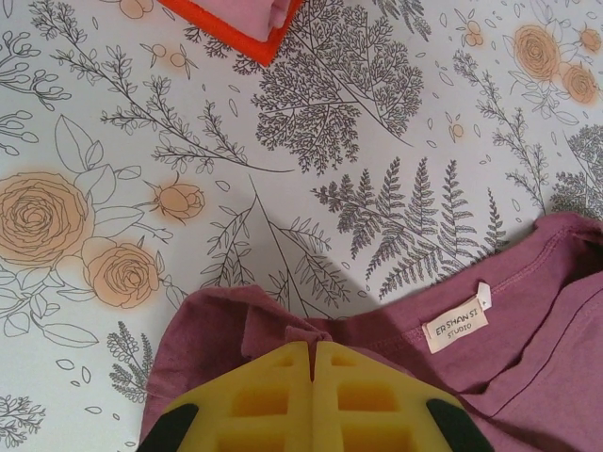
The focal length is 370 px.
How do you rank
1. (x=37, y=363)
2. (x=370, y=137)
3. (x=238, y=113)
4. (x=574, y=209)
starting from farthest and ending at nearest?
(x=574, y=209) > (x=370, y=137) > (x=238, y=113) > (x=37, y=363)

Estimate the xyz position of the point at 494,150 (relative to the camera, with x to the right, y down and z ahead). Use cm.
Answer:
(11.6, -4.7, 22.3)

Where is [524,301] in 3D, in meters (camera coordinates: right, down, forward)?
(0.128, 0.044, 0.211)

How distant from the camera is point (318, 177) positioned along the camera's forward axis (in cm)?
18.6

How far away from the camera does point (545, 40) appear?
24.8 centimetres

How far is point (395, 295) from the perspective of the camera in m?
0.19

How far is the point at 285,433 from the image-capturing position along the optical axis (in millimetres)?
57

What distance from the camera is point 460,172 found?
21.4 centimetres

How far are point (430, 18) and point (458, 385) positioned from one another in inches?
8.37

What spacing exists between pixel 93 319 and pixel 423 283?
0.16m

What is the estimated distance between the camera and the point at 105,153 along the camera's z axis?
158 mm

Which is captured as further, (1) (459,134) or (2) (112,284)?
(1) (459,134)

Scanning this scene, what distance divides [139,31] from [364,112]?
0.381ft

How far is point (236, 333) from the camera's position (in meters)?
0.16

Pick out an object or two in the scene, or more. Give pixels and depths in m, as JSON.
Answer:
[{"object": "neck label", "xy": [457, 325], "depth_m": 0.196}]

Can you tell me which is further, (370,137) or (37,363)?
(370,137)

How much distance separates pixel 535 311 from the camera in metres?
0.21

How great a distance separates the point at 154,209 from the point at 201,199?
20 millimetres
